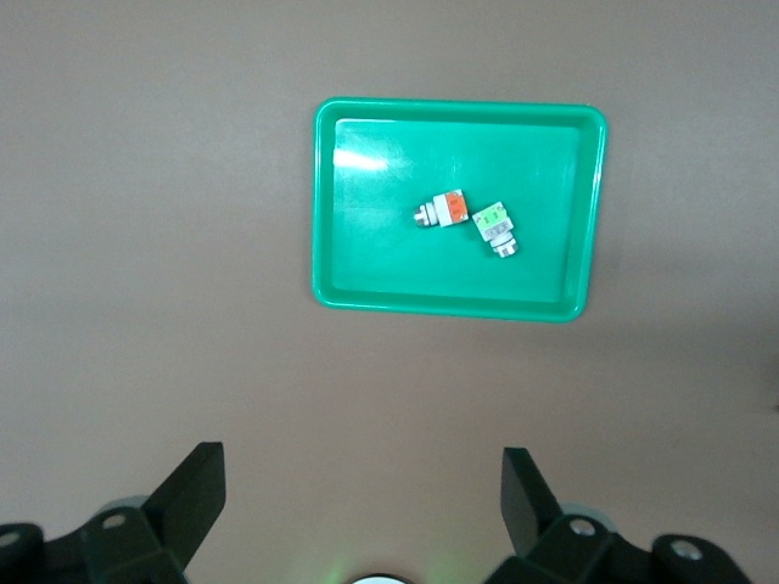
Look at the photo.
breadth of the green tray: 34.3 cm
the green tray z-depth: 59.1 cm
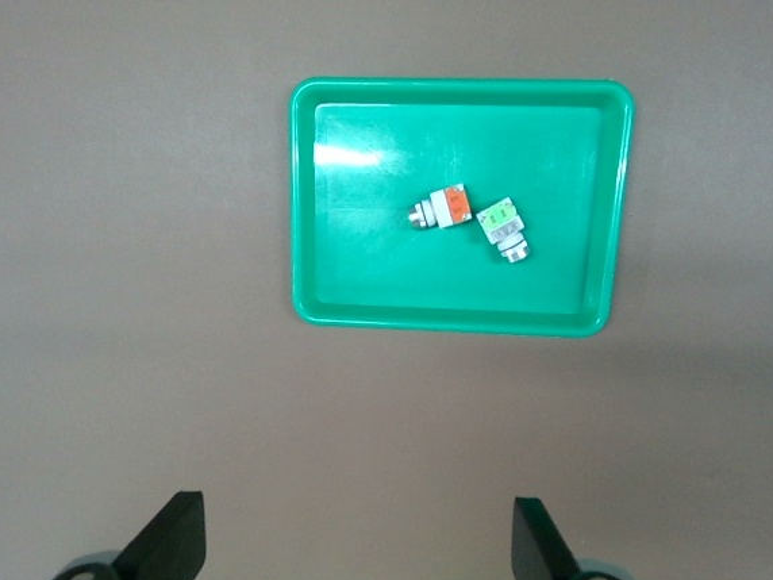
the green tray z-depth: 57.9 cm
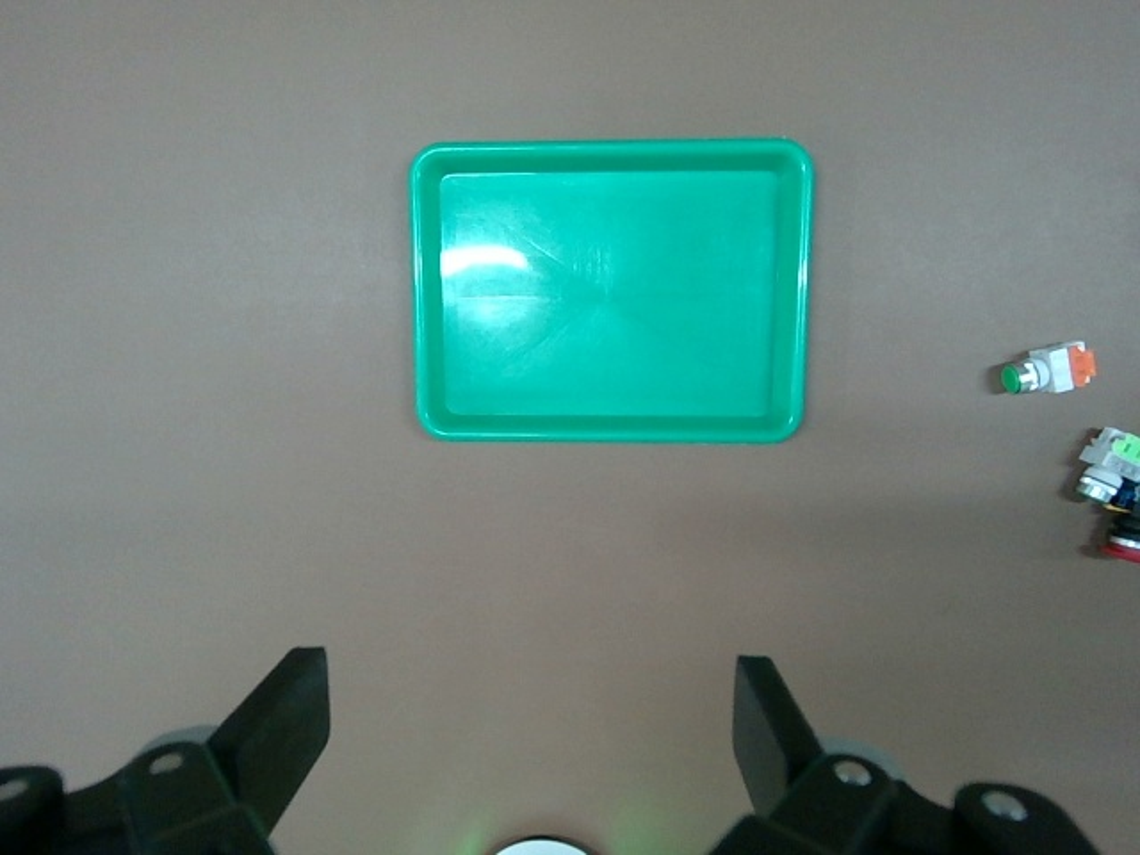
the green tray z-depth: 61.0 cm
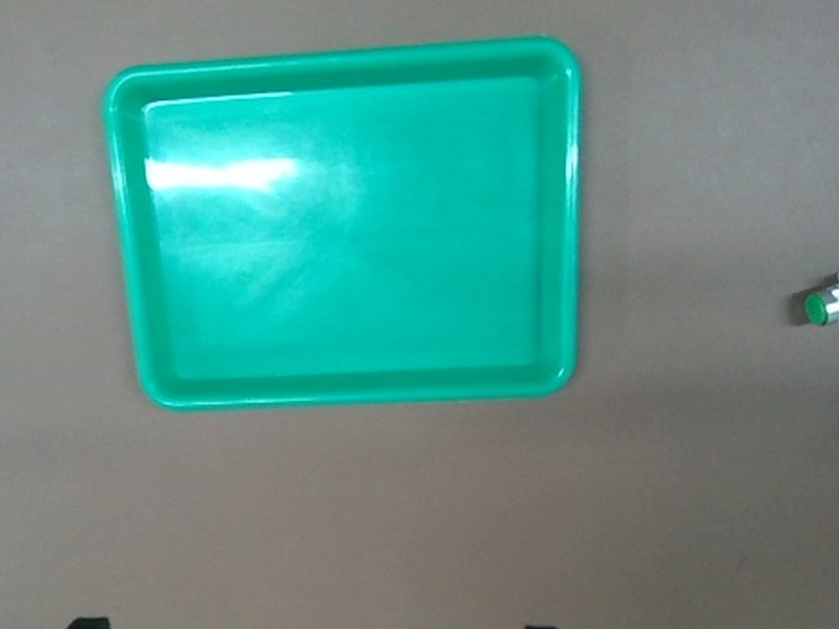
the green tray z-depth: 53.0 cm
